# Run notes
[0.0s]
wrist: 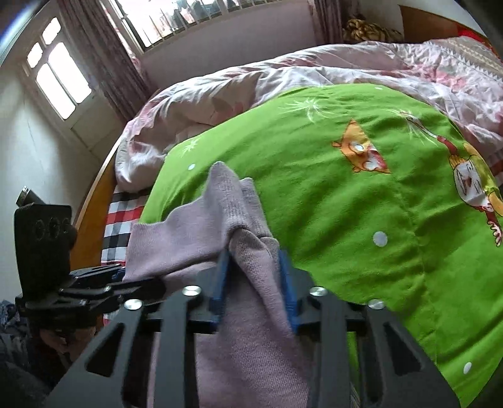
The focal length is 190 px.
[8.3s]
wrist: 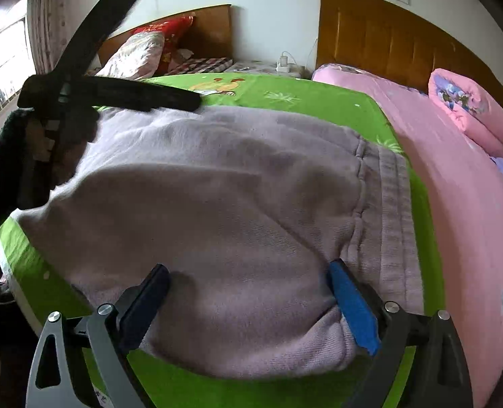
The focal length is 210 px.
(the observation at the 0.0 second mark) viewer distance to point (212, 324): 6.4 cm
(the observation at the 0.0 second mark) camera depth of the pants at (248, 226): 12.2 cm
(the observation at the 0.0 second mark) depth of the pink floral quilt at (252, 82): 42.6 cm
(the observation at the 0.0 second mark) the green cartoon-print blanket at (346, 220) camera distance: 11.7 cm
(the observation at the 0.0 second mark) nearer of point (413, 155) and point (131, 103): Point (413, 155)
